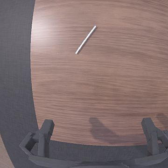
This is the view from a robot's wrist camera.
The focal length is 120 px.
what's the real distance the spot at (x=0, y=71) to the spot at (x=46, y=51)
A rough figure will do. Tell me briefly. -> I get 12 cm.
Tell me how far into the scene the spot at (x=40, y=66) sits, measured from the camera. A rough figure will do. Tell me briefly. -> About 19 cm.
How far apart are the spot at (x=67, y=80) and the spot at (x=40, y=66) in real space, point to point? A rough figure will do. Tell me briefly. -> Approximately 5 cm.
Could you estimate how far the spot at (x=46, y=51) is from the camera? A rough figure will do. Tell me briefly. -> That's 18 cm.
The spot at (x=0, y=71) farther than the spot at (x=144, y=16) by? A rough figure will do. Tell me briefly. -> Around 6 cm deeper.
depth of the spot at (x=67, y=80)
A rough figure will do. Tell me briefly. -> It's roughly 19 cm from the lens.
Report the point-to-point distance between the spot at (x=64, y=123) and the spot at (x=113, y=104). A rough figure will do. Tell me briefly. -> Somewhere around 10 cm.
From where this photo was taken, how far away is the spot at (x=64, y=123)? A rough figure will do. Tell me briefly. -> The depth is 21 cm.
